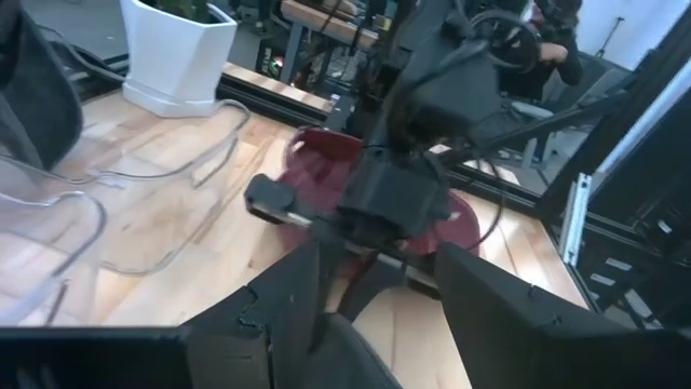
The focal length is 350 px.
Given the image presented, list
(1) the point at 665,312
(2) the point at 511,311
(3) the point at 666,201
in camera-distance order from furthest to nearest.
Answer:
(1) the point at 665,312 → (3) the point at 666,201 → (2) the point at 511,311

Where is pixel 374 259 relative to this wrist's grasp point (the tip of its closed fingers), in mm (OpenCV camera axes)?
(8, 23, 128)

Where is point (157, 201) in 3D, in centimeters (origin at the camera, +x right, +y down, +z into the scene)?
(-19.8, 0.4, 36.1)

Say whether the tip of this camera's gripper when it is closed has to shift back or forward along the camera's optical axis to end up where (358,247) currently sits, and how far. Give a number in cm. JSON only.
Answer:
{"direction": "forward", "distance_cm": 13.0}

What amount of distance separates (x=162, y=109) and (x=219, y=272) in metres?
0.300

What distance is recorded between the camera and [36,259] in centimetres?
27.1

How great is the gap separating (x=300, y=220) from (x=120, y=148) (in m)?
0.296

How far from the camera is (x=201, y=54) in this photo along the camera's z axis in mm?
466

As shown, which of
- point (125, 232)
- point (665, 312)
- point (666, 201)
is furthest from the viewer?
point (665, 312)

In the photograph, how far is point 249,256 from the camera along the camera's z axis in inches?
13.62

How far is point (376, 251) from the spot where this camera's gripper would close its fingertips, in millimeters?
129

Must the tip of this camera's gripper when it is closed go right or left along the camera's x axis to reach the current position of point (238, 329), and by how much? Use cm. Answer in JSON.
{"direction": "left", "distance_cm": 2.8}

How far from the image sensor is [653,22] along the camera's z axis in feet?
11.052

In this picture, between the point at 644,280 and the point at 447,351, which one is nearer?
the point at 447,351

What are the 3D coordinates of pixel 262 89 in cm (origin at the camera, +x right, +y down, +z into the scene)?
(-15.9, -20.3, 65.3)

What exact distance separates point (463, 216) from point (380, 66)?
28.1cm

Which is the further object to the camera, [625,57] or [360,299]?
[625,57]

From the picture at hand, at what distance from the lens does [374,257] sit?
0.238 meters

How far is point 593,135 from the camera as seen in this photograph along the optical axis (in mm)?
544

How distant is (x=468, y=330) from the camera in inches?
3.33

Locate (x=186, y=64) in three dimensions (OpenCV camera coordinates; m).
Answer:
(-0.215, -0.178, 0.462)

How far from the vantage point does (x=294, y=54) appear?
184.8 cm

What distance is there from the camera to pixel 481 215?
1.888 feet

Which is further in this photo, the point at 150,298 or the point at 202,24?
the point at 202,24

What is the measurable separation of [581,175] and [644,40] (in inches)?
163.34

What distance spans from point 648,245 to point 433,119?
0.692 meters

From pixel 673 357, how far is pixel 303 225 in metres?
0.222
